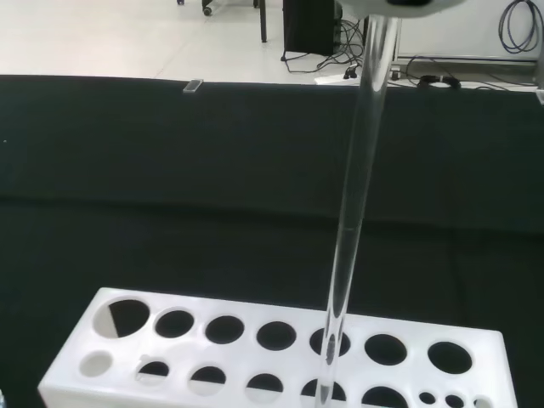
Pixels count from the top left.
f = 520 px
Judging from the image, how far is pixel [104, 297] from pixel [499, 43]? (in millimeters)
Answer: Straight line: 2727 mm.
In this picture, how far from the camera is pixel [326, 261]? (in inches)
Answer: It's 18.0 in away.
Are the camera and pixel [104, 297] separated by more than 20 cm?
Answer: Yes.
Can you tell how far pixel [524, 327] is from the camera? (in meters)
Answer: Roughly 0.389 m.
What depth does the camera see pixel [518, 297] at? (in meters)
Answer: That's 0.414 m.
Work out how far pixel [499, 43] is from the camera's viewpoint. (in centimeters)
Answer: Roughly 259.5 cm.
